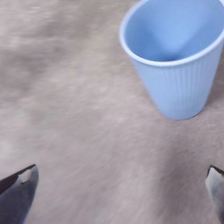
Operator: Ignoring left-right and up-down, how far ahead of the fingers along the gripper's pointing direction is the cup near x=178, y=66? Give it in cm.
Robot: ~6.0 cm
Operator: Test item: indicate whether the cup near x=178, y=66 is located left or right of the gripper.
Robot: Right
